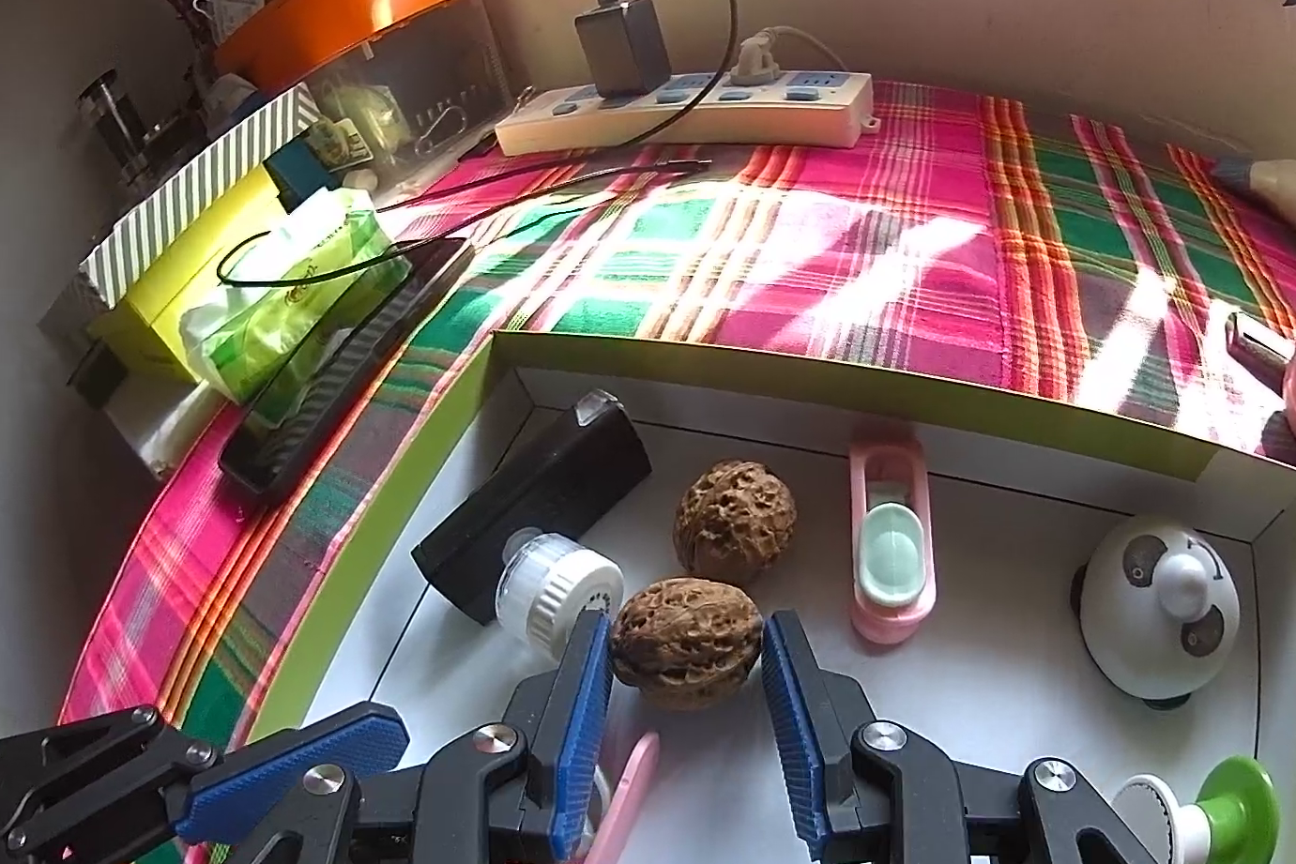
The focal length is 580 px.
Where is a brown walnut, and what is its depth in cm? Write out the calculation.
Location: (683, 639)
Opposite edges: (610, 633), (758, 654)
Apparent size = √((758 − 610)² + (654 − 633)²) = 149 px
True size ≈ 3.0 cm
Distance from the camera = focal length × true size ÷ apparent size = 580 × 3.0 ÷ 149 = 11.7 cm
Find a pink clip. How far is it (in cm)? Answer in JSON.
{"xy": [897, 465], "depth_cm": 12.5}
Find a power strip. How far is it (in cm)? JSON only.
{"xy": [808, 105], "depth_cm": 25.4}
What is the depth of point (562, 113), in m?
0.322
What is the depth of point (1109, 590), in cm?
10.3
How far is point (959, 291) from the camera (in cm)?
18.4
